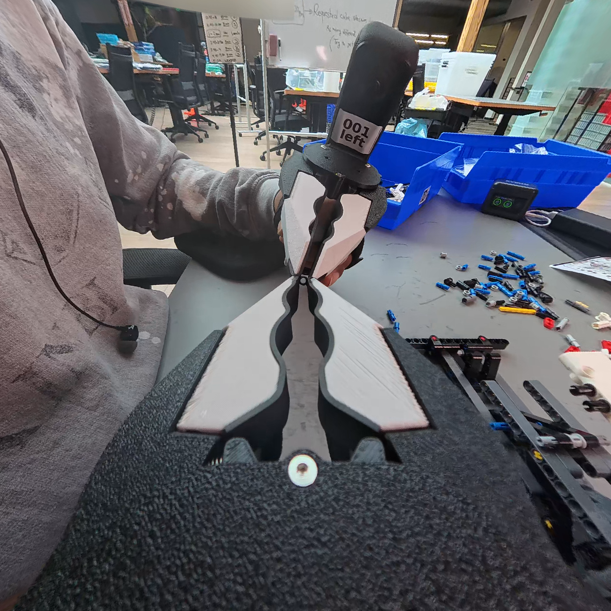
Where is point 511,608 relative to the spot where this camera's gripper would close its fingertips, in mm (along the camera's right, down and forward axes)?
(30, 58, -116)

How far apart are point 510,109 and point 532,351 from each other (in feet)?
11.365

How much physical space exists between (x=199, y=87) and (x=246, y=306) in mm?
5036

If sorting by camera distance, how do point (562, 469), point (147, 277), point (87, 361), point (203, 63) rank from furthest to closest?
point (203, 63), point (147, 277), point (87, 361), point (562, 469)

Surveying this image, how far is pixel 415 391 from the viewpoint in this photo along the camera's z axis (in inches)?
2.87

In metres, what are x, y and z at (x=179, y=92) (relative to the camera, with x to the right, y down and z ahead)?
(-1.773, -2.987, 3.594)

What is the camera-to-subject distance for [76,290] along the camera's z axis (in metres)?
0.181

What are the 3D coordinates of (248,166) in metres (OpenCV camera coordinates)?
(-0.694, -1.700, 3.130)

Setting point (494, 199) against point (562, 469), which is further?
point (494, 199)

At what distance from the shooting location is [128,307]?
8.54 inches

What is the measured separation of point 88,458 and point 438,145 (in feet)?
2.415

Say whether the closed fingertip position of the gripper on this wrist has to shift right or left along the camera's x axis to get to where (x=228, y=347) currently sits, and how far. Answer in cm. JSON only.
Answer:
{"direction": "left", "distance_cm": 2.6}

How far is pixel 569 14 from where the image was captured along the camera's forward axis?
3.832 metres

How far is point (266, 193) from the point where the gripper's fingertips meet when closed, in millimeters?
192

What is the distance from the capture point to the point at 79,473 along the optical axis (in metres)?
0.142

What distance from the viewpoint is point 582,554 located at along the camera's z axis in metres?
0.115

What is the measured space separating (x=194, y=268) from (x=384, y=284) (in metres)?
0.248

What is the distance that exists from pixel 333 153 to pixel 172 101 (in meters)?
4.829

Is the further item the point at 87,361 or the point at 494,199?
the point at 494,199

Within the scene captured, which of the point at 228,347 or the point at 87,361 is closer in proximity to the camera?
the point at 228,347

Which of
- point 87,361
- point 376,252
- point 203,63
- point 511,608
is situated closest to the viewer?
point 511,608

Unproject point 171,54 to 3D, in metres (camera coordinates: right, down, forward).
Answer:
(-1.982, -3.711, 3.796)

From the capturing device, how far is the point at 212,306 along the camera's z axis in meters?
0.284

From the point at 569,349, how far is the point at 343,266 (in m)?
0.246

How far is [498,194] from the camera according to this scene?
0.499 m

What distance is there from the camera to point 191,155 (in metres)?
3.394

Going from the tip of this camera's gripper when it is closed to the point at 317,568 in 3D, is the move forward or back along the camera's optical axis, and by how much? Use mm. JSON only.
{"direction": "back", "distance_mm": 113}
